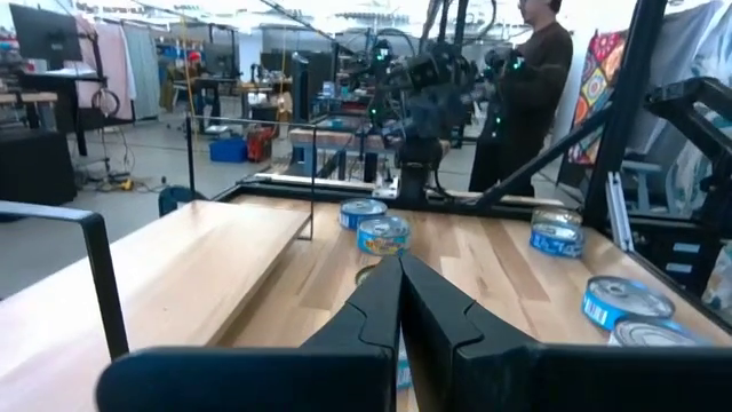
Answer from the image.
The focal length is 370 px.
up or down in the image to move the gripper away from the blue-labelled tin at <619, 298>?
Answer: Up.
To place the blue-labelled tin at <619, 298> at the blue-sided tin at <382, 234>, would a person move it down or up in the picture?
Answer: Up.
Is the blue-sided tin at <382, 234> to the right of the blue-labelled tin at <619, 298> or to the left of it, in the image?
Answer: Left.
